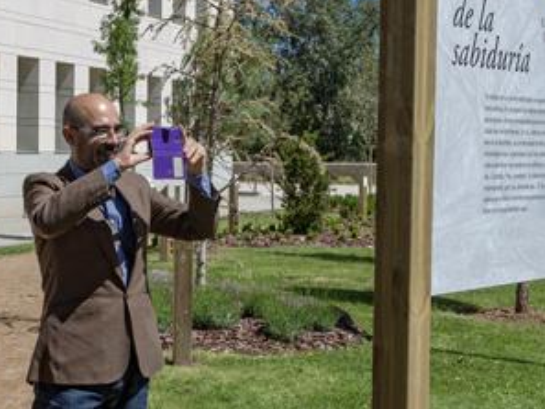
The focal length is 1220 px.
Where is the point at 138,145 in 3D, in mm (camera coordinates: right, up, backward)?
(-478, 210, -4333)

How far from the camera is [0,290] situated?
51.4 ft

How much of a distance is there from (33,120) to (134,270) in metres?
32.9

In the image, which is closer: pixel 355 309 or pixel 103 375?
pixel 103 375

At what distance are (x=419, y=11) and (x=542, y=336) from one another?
381 inches

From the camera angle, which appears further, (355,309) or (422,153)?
(355,309)

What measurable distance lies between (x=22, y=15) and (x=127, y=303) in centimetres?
3196

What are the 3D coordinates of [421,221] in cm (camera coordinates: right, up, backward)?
(41, -5, -339)

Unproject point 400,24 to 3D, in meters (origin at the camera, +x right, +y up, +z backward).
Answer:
(0.35, 0.49, -3.35)

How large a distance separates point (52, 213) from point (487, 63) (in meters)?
1.55

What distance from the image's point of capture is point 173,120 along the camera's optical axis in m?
15.0

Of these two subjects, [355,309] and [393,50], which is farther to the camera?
[355,309]

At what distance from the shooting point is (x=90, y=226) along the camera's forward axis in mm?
4404

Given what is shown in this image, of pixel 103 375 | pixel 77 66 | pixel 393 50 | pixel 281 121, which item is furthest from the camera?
pixel 77 66

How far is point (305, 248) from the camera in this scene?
22762 mm

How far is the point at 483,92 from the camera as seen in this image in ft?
12.1

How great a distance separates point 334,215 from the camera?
95.2ft

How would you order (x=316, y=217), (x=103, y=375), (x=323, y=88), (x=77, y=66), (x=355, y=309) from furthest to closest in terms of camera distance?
(x=323, y=88), (x=77, y=66), (x=316, y=217), (x=355, y=309), (x=103, y=375)

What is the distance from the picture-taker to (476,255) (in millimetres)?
3688

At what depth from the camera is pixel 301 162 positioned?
2428 cm

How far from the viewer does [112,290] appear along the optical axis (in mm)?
4414

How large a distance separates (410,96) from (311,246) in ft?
65.5

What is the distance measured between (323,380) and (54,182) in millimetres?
5530
